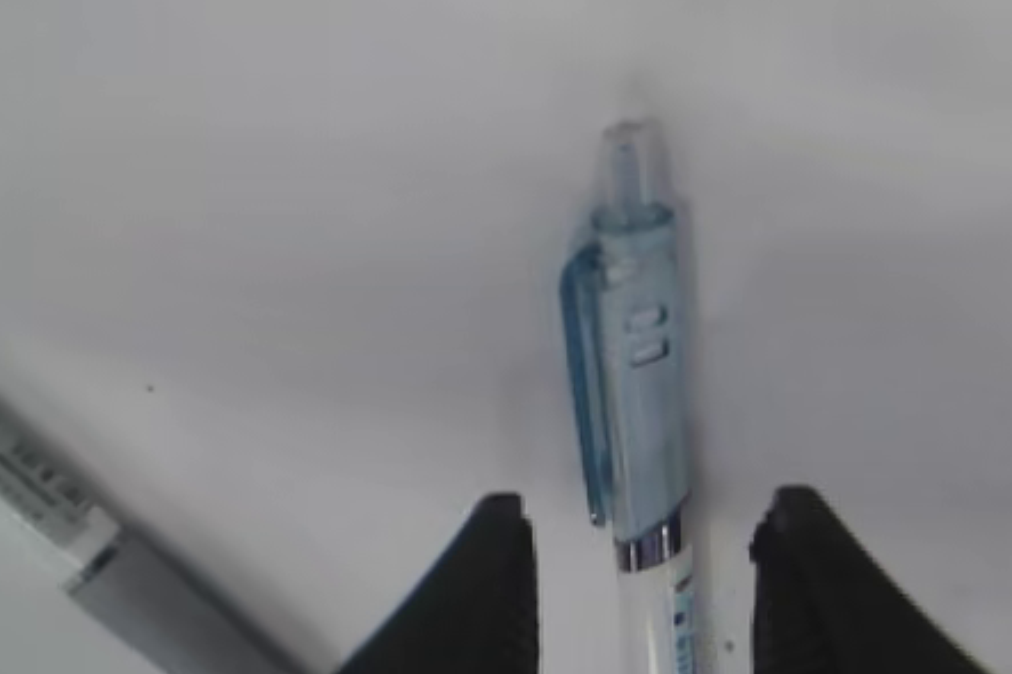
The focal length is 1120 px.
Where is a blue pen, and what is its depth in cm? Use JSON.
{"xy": [622, 279], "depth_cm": 14.4}
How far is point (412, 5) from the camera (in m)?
0.142
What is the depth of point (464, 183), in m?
0.150
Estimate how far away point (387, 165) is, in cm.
15.0
